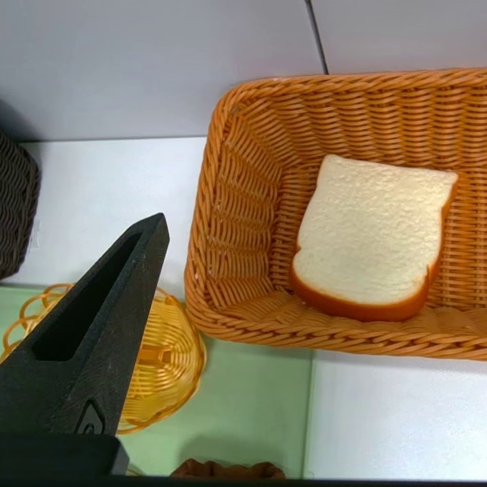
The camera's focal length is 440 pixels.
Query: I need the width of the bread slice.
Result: 0.100 m
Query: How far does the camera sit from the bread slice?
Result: 0.315 m
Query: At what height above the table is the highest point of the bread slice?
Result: 0.082 m
